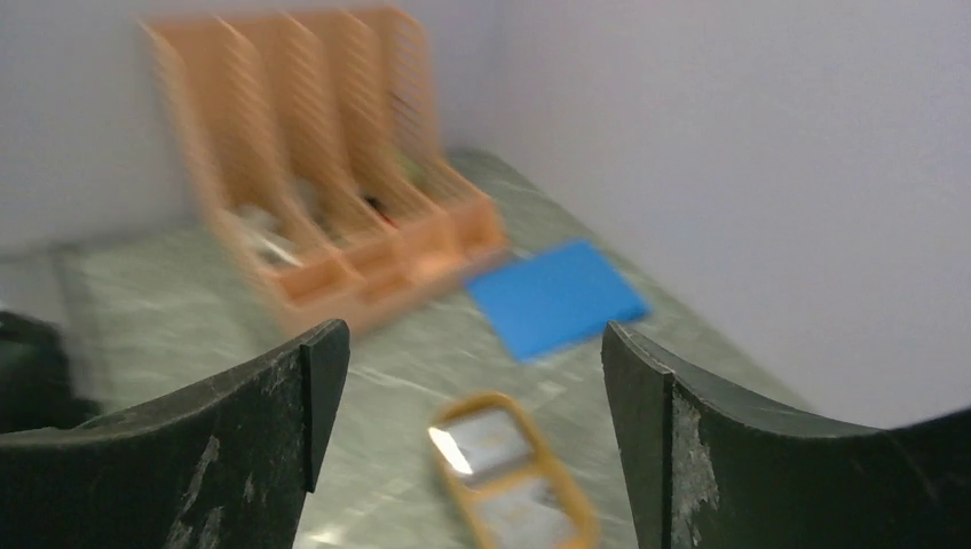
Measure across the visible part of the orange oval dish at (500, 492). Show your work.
Physical span ≈ 10.8 cm
Edges: (461, 508), (557, 458)
Apparent span = √((557 − 461)² + (508 − 458)²) = 108 px
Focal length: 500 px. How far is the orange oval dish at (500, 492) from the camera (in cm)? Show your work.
Distance = focal length × physical span ÷ apparent span = 500 × 10.8 ÷ 108 = 50.0 cm
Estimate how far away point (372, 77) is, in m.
0.709
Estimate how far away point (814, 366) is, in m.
0.639
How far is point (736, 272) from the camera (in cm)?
68.7
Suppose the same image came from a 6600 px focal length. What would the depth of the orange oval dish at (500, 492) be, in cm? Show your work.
Distance = focal length × physical span ÷ apparent span = 6600 × 10.8 ÷ 108 = 660.0 cm
